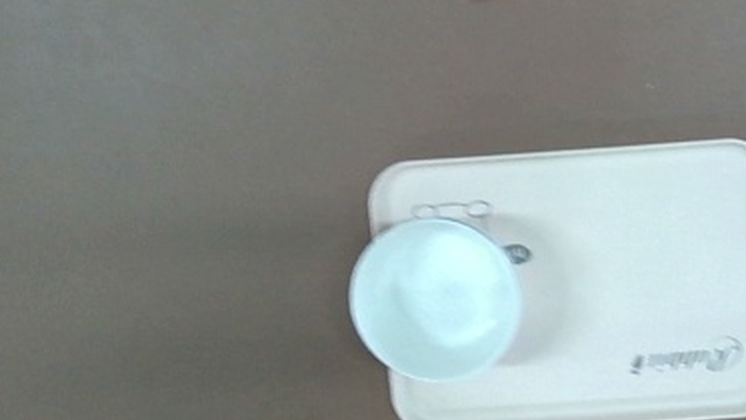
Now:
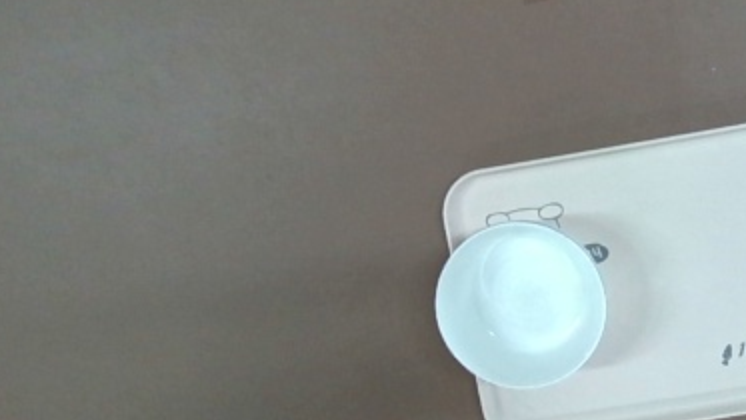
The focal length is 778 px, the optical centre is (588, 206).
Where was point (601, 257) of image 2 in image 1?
[522, 258]
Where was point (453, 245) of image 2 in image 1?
[376, 232]
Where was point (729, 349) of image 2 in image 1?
[640, 359]
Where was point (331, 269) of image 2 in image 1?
[254, 244]
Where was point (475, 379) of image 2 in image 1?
[386, 367]
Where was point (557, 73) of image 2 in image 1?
[496, 73]
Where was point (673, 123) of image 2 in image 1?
[606, 134]
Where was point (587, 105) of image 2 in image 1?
[523, 108]
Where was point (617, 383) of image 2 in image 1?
[527, 382]
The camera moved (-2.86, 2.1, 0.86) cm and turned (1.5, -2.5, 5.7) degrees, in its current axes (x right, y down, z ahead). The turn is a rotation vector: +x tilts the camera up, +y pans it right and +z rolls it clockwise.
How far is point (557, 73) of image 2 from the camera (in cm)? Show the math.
Match in image 1: (496, 73)
Lens distortion: small
With the camera's turn undone = (496, 73) rotated by (-1.5, 2.5, -5.7) degrees = (519, 102)
Disparity in x = 519 - 557 = -38 px
Pixels from centre = 519 - 588 = -69 px
Depth = (focal length · move right - pixels from centre · move ahead) / disparity = (778 · (-2.86) - (-69) · 0.86) / (-38) = (-2225.08 - (-59.34)) / (-38) = -2165.74 / (-38) = 57.0 cm
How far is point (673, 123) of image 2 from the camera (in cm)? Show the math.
Match in image 1: (606, 134)
Lens distortion: small
With the camera's turn undone = (606, 134) rotated by (-1.5, 2.5, -5.7) degrees = (634, 151)
Disparity in x = 634 - 673 = -39 px
Pixels from centre = 634 - 588 = 46 px
Depth = (focal length · move right - pixels from centre · move ahead) / disparity = (778 · (-2.86) - 46 · 0.86) / (-39) = (-2225.08 - 39.56) / (-39) = -2264.64 / (-39) = 58.1 cm
